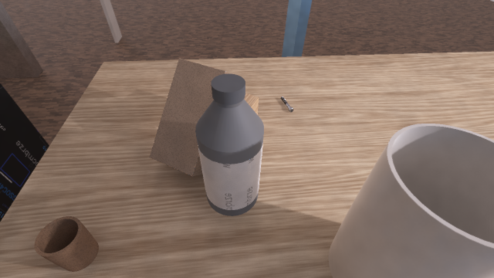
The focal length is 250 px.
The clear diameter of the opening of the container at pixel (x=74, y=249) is 0.03 m.
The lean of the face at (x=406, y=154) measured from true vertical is 0 degrees.
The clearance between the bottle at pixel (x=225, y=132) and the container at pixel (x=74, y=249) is 0.13 m.
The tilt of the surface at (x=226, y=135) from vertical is 33 degrees.
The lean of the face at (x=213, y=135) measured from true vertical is 33 degrees.
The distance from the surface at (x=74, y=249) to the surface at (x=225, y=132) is 0.19 m.
